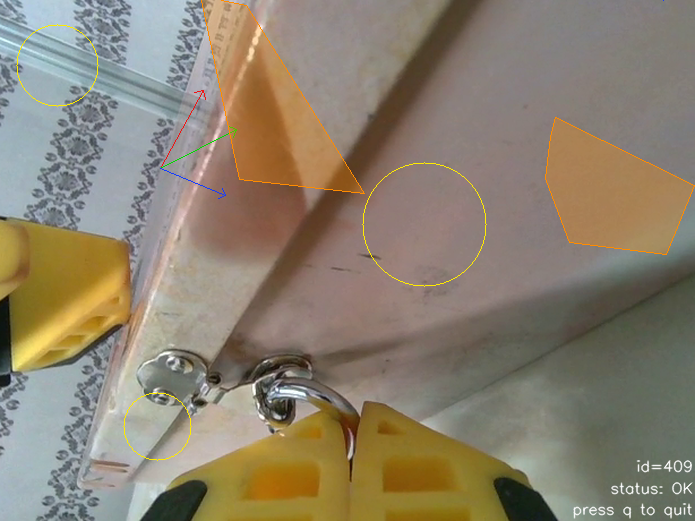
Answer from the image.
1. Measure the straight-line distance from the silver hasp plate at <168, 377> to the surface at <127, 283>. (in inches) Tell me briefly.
About 3.1 inches apart.
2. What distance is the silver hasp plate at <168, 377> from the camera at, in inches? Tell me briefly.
That's 3.4 inches.
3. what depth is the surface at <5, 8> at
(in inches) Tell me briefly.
24.5 inches or so.
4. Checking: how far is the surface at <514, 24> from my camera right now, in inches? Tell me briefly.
I'd estimate 1.6 inches.
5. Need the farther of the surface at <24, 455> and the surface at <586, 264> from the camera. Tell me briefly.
The surface at <24, 455>.
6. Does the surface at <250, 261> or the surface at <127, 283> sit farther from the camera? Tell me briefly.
It would be the surface at <127, 283>.
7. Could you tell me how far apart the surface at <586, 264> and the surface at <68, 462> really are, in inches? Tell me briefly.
Roughly 29.7 inches.
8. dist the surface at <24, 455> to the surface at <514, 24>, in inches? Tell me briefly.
Estimated: 30.6 inches.
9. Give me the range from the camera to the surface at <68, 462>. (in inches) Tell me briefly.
Roughly 24.4 inches.
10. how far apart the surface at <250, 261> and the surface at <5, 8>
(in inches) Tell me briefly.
The distance is about 32.0 inches.
